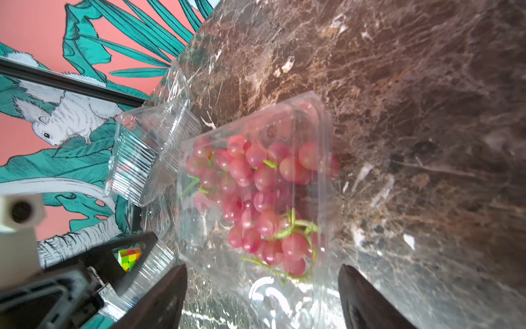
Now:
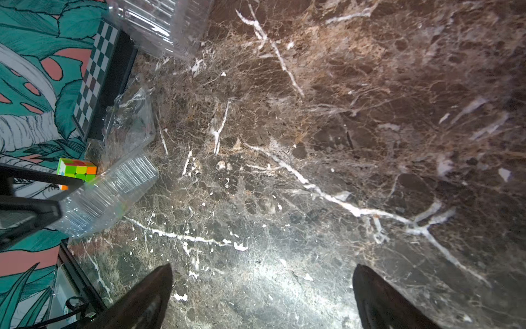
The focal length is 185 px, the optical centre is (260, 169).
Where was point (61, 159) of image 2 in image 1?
[119, 252]
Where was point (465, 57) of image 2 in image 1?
[344, 128]
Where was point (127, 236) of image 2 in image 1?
hidden
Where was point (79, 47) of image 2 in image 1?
hidden
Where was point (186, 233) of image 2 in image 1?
[197, 311]
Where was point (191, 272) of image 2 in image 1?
out of view
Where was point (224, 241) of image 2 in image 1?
[220, 319]
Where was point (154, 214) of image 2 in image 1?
hidden
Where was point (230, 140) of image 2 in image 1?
[211, 222]
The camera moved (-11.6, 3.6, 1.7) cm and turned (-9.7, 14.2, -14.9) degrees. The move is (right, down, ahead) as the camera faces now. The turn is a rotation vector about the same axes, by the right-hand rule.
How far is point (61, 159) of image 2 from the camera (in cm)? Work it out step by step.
In image 1: (119, 252)
Lens distortion: small
With the camera's turn undone = (119, 252) rotated by (9.7, -14.2, 14.9) degrees = (20, 181)
Disparity in x = 20 - 61 = -41 px
Pixels from centre = 20 - 260 = -240 px
Depth = (focal length * move right - pixels from centre * move ahead) / disparity = (185 * (-11.6) - (-240) * 1.7) / (-41) = (-2146 - (-408)) / (-41) = -1738 / (-41) = 42.4 cm
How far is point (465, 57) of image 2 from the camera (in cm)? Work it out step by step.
In image 1: (344, 128)
Lens distortion: small, but non-square pixels can throw off triangulation
Estimated depth ~ 14.0 cm
